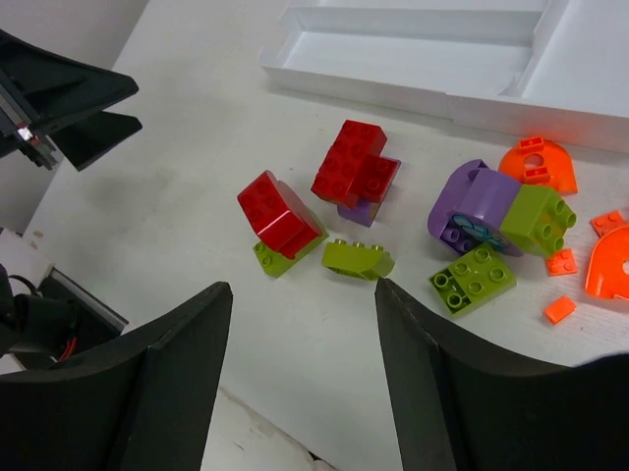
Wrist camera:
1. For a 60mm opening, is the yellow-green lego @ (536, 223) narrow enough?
Yep
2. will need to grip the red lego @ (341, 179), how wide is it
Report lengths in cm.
It measures about 3.6cm.
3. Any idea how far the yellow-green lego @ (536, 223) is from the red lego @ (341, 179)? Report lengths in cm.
roughly 13.2cm
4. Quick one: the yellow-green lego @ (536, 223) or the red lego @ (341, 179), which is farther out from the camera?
I think the red lego.
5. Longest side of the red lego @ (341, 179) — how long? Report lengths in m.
Probably 0.064m.
